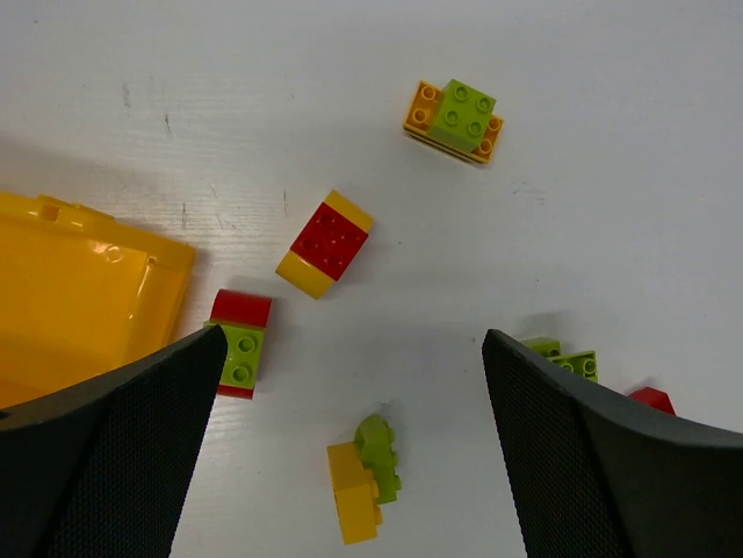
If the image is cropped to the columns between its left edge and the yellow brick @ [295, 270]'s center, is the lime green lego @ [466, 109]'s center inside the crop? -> no
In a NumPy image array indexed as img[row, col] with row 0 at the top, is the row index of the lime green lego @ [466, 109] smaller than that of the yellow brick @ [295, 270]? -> yes
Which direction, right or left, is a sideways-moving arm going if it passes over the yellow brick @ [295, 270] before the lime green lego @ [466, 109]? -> right
